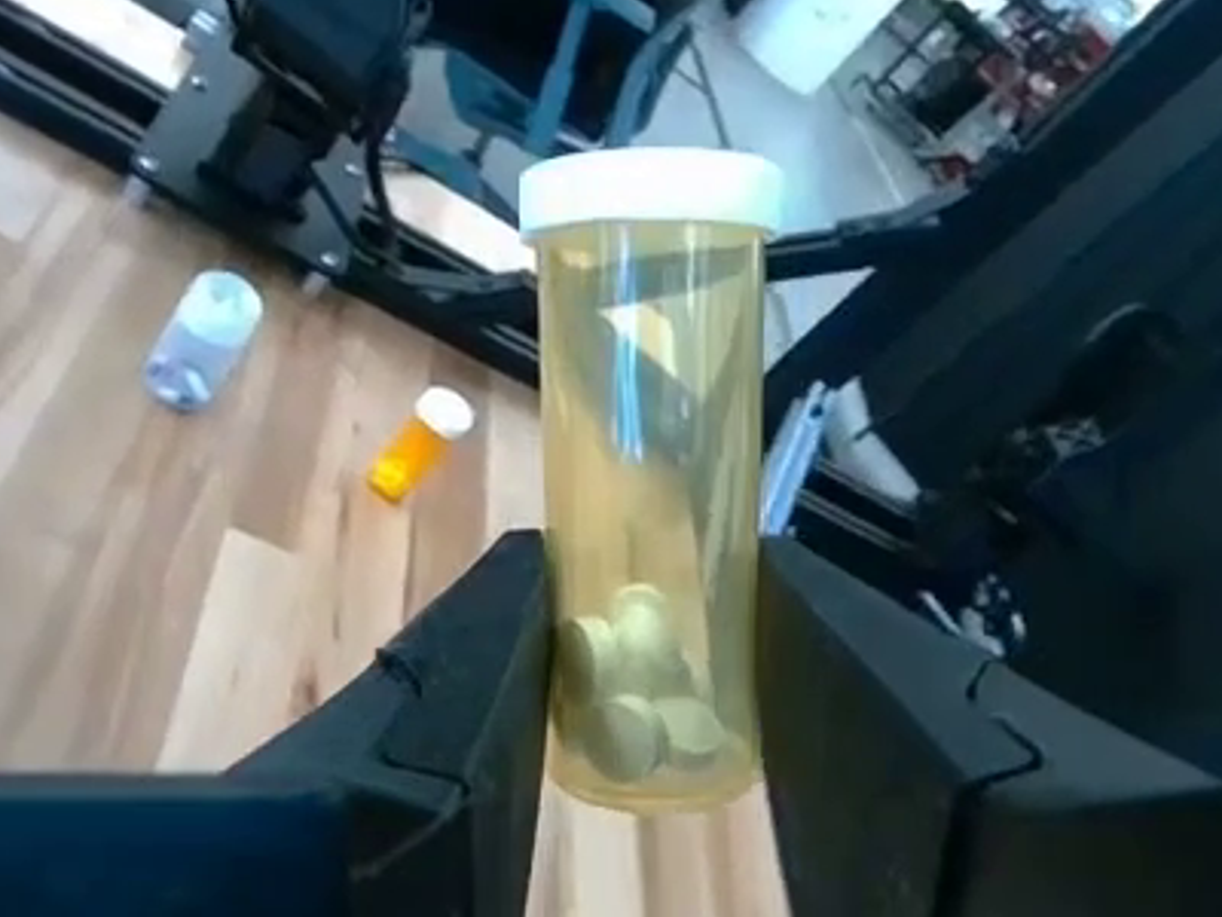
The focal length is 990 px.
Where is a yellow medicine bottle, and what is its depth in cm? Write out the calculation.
Pixel: (646, 218)
Endpoints: (652, 151), (652, 811)
Apparent size = 811 - 151 = 660 px
Physical size ≈ 6.3 cm
Distance from the camera = focal length × physical size / apparent size = 990 × 6.3 / 660 = 9.4 cm
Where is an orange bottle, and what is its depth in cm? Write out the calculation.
Pixel: (435, 429)
Endpoints: (374, 488), (459, 396)
Apparent size = √((459 - 374)² + (488 - 396)²) = 125 px
Physical size ≈ 6.6 cm
Distance from the camera = focal length × physical size / apparent size = 990 × 6.6 / 125 = 52.3 cm
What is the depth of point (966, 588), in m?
0.82
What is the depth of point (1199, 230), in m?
2.17
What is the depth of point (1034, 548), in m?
0.81
